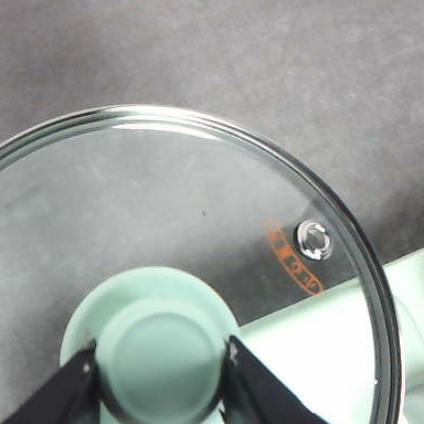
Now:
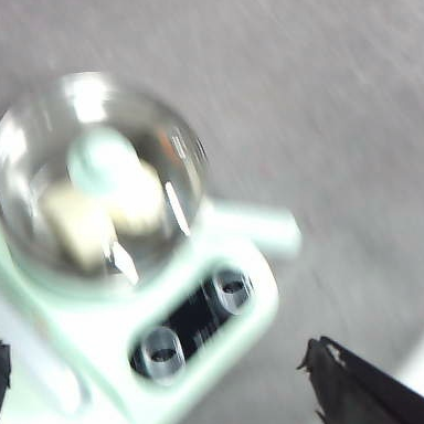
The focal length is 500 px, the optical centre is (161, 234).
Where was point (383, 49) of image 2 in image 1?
out of view
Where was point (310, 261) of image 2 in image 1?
out of view
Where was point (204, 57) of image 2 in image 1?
out of view
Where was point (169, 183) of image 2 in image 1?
out of view
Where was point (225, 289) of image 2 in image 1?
out of view
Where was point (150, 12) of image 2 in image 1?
out of view
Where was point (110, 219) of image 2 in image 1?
out of view
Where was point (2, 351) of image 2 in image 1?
on the gripper
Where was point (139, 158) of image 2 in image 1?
out of view
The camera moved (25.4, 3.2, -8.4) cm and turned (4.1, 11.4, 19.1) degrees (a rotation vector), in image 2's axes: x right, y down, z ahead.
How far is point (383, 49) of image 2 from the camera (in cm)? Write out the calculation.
In image 1: out of view, so can't triangulate
Depth by eye: about 63.9 cm
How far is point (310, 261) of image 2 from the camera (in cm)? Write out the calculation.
In image 1: out of view, so can't triangulate
Depth by eye: about 52.8 cm
